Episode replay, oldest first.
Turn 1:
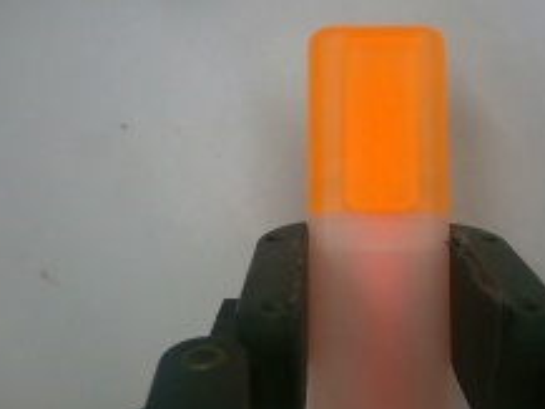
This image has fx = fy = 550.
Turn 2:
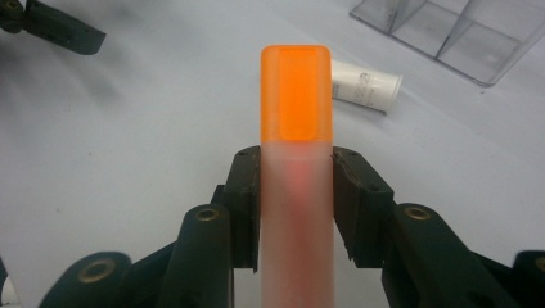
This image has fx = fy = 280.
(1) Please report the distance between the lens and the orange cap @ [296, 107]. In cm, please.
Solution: 8.5
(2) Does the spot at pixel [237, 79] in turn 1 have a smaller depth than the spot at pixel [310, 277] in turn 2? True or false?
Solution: false
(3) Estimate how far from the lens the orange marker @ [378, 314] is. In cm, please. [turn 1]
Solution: 8.2
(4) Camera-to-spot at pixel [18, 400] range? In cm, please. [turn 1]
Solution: 13.6
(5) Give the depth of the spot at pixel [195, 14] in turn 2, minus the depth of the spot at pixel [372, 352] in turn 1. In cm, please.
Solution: 17.7
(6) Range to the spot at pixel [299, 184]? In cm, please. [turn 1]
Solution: 13.3
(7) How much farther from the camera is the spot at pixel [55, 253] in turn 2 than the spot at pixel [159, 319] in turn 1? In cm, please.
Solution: 3.5
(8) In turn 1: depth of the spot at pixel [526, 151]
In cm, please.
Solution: 12.2
